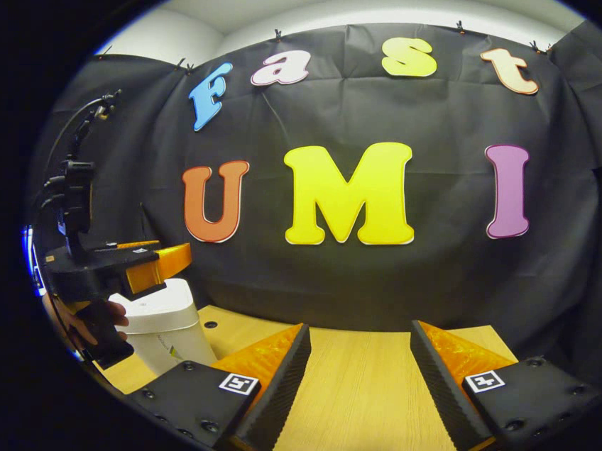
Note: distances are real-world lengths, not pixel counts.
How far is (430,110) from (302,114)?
0.396 m

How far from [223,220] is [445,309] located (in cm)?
76.7

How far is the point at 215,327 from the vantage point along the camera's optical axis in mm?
691

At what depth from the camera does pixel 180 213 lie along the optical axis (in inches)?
30.62

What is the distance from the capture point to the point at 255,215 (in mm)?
680

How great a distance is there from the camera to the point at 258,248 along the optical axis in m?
0.686

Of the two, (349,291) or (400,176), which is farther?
(349,291)

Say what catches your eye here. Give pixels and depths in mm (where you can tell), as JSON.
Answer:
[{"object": "table", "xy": [360, 389], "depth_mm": 387}, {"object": "bin", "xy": [165, 328]}]

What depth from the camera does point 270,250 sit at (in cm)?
67.4

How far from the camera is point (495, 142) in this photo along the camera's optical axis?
0.436 meters

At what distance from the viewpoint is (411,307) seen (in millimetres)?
571

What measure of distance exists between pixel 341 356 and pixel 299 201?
0.510 m

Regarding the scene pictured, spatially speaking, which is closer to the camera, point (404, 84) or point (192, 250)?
point (404, 84)

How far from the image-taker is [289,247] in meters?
0.651

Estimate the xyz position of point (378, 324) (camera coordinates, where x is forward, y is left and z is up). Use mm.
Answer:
(621, -226, -357)

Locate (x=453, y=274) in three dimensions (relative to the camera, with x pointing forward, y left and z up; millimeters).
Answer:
(510, -411, -158)

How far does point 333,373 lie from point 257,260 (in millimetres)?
428
